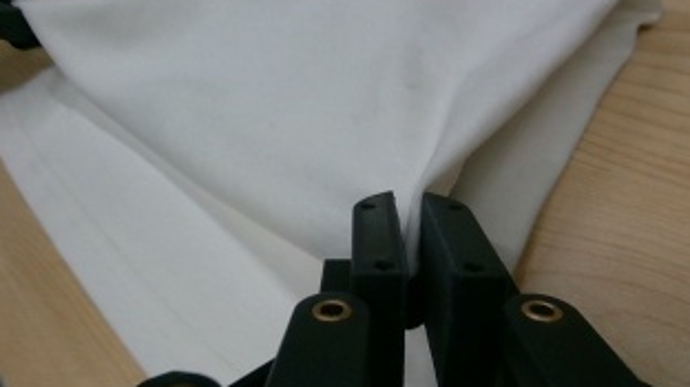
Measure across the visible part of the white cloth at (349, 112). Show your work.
Physical span ≈ 27.6 cm
Edges: (43, 220), (660, 3)
Apparent span = √((660 - 43)² + (220 - 3)²) = 654 px
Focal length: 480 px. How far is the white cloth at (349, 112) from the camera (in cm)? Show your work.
Distance from the camera = focal length × physical span / apparent span = 480 × 27.6 / 654 = 20.3 cm
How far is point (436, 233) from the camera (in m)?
0.085
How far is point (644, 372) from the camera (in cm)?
10.8
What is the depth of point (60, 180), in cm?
24.4
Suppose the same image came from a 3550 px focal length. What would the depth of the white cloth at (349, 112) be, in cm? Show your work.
Distance from the camera = focal length × physical span / apparent span = 3550 × 27.6 / 654 = 149.8 cm
